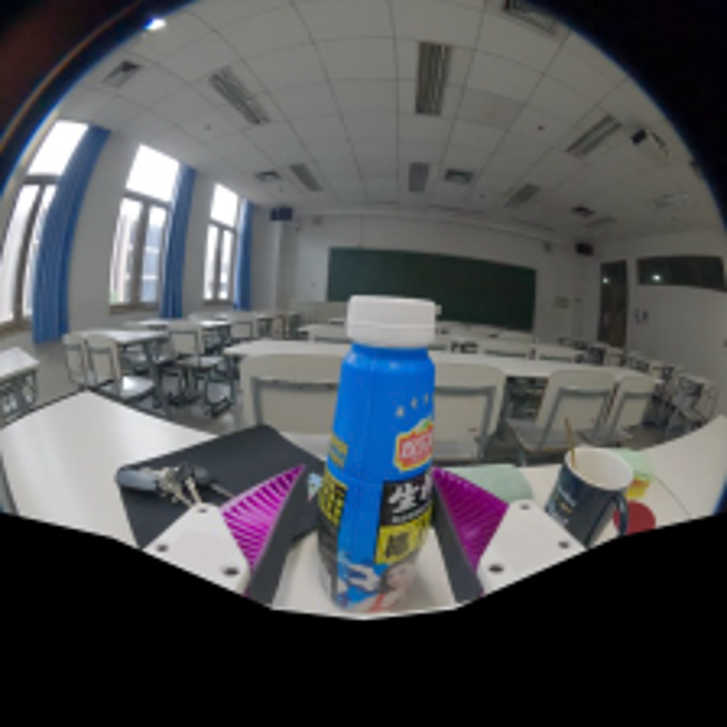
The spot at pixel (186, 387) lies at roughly 2.44 m from the camera.
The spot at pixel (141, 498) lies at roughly 0.21 m from the camera.
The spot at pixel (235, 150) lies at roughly 2.62 m from the camera.
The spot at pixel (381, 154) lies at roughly 3.00 m from the camera.
